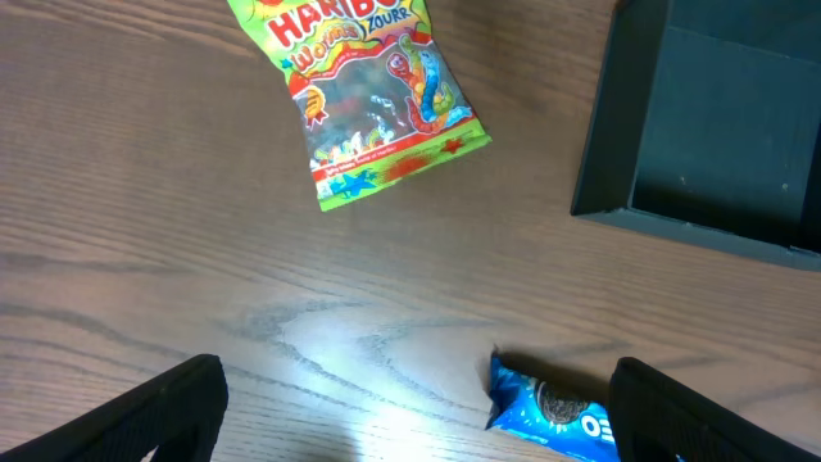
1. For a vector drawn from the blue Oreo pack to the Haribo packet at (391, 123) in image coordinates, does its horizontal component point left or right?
left
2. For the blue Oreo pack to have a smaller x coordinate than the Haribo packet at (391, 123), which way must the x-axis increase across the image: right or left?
left
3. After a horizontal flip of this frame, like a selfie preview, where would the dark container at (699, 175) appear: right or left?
left
